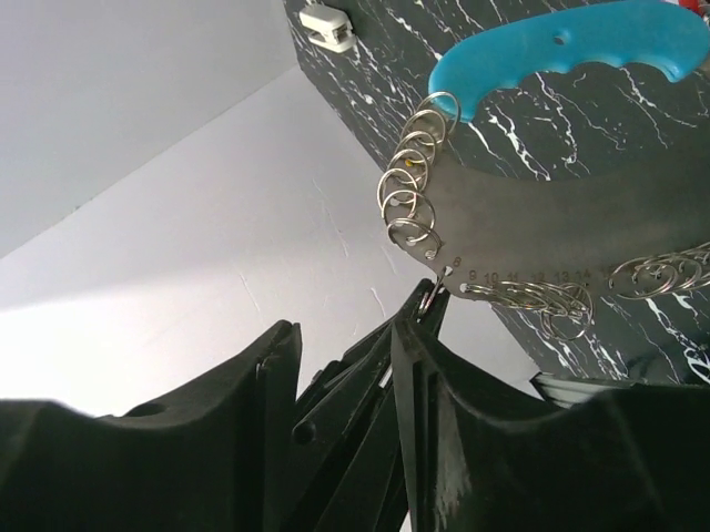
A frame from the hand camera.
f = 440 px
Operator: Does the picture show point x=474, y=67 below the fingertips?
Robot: no
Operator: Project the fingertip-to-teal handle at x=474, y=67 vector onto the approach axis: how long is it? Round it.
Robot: 0.06 m
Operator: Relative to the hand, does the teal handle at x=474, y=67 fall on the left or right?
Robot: right
